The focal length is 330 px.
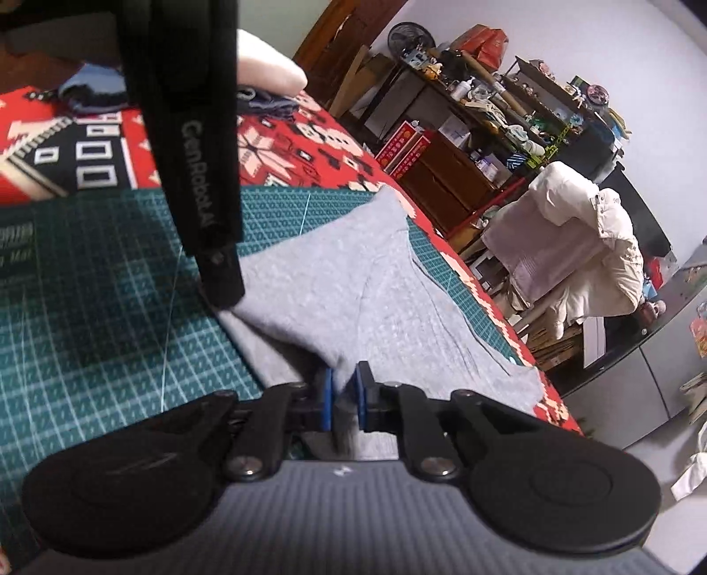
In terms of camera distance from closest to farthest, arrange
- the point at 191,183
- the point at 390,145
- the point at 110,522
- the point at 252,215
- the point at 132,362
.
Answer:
the point at 110,522, the point at 191,183, the point at 132,362, the point at 252,215, the point at 390,145

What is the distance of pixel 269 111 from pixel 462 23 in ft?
7.952

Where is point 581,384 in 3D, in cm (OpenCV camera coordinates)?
(120.9, 47.6, 127.0)

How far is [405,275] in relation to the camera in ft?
0.896

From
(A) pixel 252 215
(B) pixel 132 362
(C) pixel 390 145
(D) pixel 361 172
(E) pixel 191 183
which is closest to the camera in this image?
(E) pixel 191 183

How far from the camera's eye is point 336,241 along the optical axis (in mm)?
235

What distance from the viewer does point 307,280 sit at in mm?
195

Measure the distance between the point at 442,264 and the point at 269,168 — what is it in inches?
8.92

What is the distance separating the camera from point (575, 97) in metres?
1.318

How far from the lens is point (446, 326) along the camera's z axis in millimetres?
265

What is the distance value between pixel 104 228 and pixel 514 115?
2.124 m

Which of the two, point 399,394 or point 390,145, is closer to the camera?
point 399,394

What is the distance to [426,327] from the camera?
0.809 ft

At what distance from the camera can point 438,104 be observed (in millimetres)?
2029

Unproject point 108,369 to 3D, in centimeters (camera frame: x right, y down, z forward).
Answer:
(-9.9, 3.4, 11.2)

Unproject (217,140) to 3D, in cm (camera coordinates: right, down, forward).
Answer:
(-2.9, -3.5, 6.7)

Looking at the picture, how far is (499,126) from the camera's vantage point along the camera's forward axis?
1496 mm

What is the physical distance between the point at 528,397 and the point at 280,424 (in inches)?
11.82

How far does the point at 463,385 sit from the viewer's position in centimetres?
22.3

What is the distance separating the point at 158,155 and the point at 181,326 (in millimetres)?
104

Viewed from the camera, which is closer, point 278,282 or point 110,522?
point 110,522

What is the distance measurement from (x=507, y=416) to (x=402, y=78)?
8.574 feet

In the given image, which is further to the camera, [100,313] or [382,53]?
[382,53]
